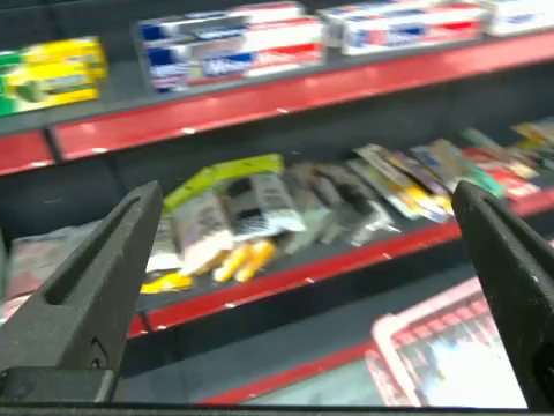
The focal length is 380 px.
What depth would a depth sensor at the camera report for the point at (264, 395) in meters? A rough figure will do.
~1.10 metres
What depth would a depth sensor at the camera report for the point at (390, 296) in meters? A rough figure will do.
~1.18 metres
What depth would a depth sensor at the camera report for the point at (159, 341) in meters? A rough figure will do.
~1.06 metres
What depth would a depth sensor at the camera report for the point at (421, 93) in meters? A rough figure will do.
~0.97 metres
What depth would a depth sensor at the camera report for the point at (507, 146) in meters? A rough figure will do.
~1.07 metres
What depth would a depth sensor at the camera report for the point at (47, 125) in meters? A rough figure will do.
~0.42 metres
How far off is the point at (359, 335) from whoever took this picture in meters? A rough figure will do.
~1.10 metres
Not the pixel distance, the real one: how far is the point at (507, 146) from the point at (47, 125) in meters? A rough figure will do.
~1.11 metres
